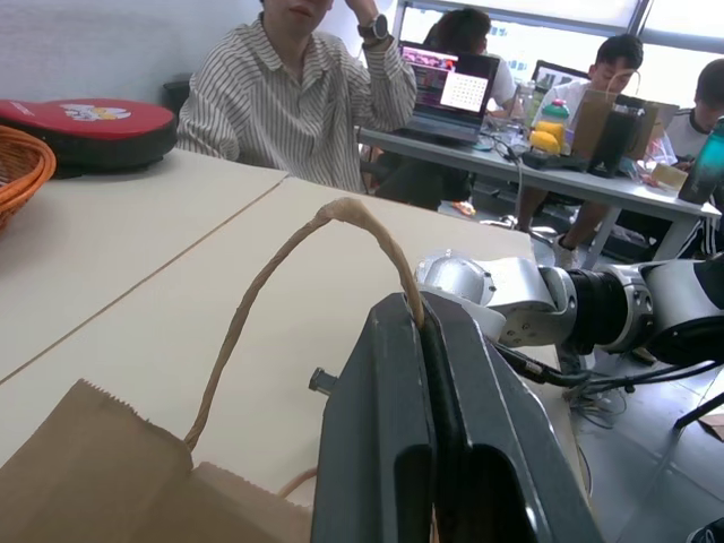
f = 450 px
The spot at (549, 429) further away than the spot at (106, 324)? No.
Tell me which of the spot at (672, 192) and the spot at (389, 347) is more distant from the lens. The spot at (672, 192).
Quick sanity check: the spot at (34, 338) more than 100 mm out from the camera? Yes.
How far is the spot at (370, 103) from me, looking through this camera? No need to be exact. About 1166 mm.
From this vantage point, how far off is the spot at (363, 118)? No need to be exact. About 1197 mm.
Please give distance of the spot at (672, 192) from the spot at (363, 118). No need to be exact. About 848 mm.
